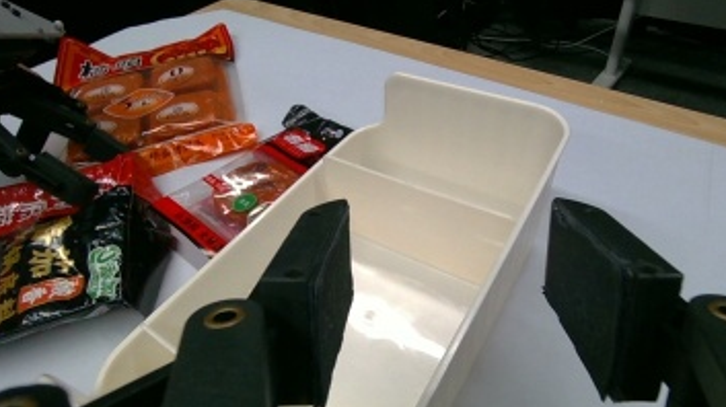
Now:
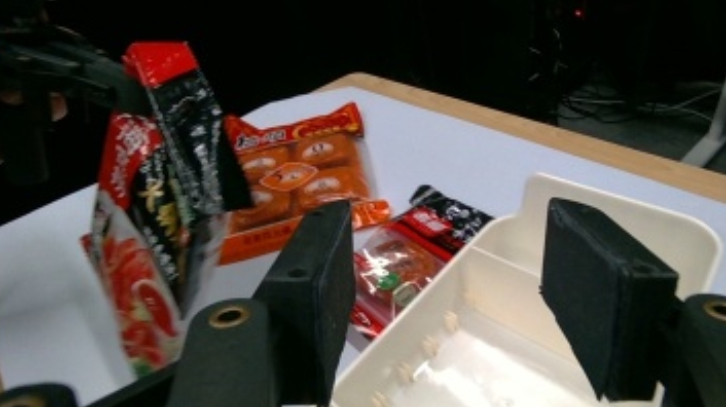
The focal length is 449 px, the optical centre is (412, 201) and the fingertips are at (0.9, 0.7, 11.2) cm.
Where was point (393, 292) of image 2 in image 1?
[249, 214]
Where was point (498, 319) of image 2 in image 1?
[364, 233]
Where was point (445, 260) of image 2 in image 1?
[302, 173]
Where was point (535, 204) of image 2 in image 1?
[398, 109]
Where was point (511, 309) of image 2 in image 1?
[373, 221]
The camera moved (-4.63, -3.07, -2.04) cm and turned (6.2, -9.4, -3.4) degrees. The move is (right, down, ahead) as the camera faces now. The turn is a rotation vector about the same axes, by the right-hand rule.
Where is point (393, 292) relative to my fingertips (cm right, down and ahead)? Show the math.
Match in image 1: (249, 214)
Lens distortion: small
Corrected for the turn = (249, 214) rotated by (-6.2, 9.4, 3.4) degrees = (326, 254)
Shift in x = 326 − 393 = -67 px
Pixels from centre = 326 − 412 = -86 px
Depth = (focal length × move right − pixels from centre × move ahead) / shift = (449 × (-4.63) − (-86) × (-2.04)) / (-67) = (-2078.87 − 175.44) / (-67) = -2254.31 / (-67) = 33.6 cm
Right of the camera = (x − centre x) × depth / focal length = (393 − 412) × 33.6 / 449 = -1.4 cm
Down from the camera = (y − centre y) × depth / focal length = (292 − 201) × 33.6 / 449 = 6.8 cm
From the fingertips = (right, down, depth) − fingertips = (-1.4, 6.8, 33.6) − (0.9, 0.7, 11.2) = (-2.3, 6.1, 22.4) cm
Between the fingers? no
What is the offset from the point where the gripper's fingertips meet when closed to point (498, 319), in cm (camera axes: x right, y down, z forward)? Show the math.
Match in image 1: (364, 233)
Lens distortion: small
Corrected for the turn = (364, 233) rotated by (-6.2, 9.4, 3.4) degrees = (434, 281)
Shift in x = 434 − 498 = -64 px
Pixels from centre = 434 − 412 = 22 px
Depth = (focal length × move right − pixels from centre × move ahead) / shift = (449 × (-4.63) − 22 × (-2.04)) / (-64) = (-2078.87 − (-44.88)) / (-64) = -2033.99 / (-64) = 31.8 cm
Right of the camera = (x − centre x) × depth / focal length = (498 − 412) × 31.8 / 449 = 6.1 cm
Down from the camera = (y − centre y) × depth / focal length = (319 − 201) × 31.8 / 449 = 8.4 cm
From the fingertips = (right, down, depth) − fingertips = (6.1, 8.4, 31.8) − (0.9, 0.7, 11.2) = (5.2, 7.7, 20.6) cm
Between the fingers? no
